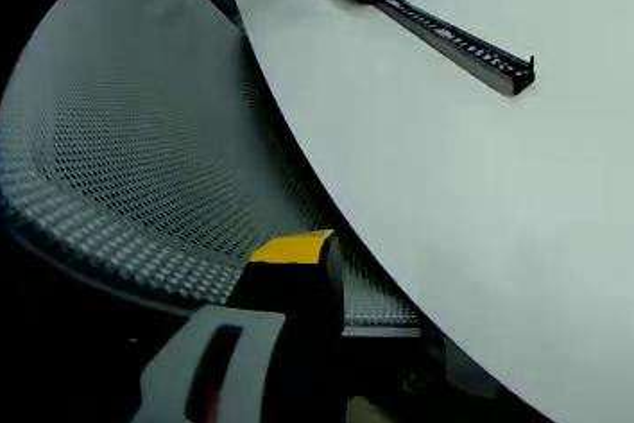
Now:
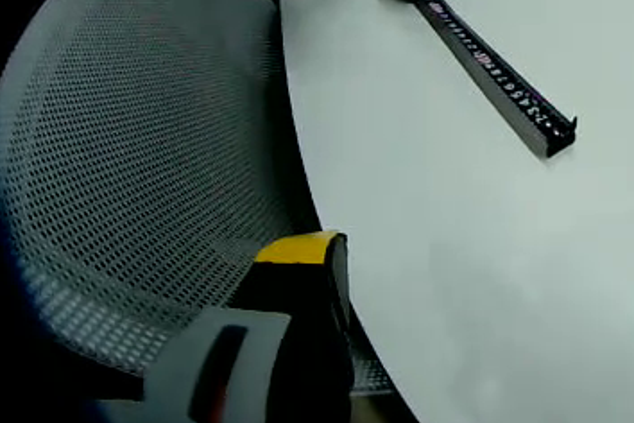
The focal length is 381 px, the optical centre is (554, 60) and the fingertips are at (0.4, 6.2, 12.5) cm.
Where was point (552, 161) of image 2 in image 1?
[519, 98]
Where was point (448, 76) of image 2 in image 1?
[414, 54]
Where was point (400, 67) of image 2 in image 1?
[371, 55]
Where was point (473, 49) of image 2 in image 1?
[433, 27]
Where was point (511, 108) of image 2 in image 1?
[475, 64]
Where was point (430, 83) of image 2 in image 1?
[401, 61]
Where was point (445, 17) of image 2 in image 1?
[402, 8]
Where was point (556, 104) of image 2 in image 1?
[513, 53]
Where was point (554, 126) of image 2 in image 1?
[515, 68]
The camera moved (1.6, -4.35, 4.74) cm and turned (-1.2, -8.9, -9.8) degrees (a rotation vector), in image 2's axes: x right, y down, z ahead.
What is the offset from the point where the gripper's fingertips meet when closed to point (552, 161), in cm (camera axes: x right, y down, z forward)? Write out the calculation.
Match in image 1: (519, 98)
Lens distortion: small
Corrected for the turn = (519, 98) rotated by (1.2, 8.9, 9.8) degrees = (573, 88)
Disparity in y = 88 − 161 = -73 px
Pixels from centre = 88 − 60 = 28 px
Depth = (focal length × move down − pixels from centre × move ahead) ÷ disparity = (381 × (-4.35) − 28 × 4.74) ÷ (-73) = (-1657.35 − 132.72) ÷ (-73) = -1790.07 ÷ (-73) = 24.5 cm
Right of the camera = (x − centre x) × depth ÷ focal length = (552 − 554) × 24.5 ÷ 381 = -0.1 cm
Down from the camera = (y − centre y) × depth ÷ focal length = (161 − 60) × 24.5 ÷ 381 = 6.5 cm
Offset = (right, down, depth) − fingertips = (-0.1, 6.5, 24.5) − (0.4, 6.2, 12.5) = (-0.5, 0.3, 12.0) cm
Between the fingers? no
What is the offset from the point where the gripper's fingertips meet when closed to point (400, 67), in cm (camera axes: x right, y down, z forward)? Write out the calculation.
Match in image 1: (371, 55)
Lens distortion: too large to triangulate
Depth by eye ≈ 30.9 cm
Right of the camera ≈ -13.3 cm
Down from the camera ≈ 0.6 cm
Offset = (right, down, depth) − fingertips = (-13.3, 0.6, 30.9) − (0.4, 6.2, 12.5) = (-13.7, -5.6, 18.4) cm
Between the fingers? no
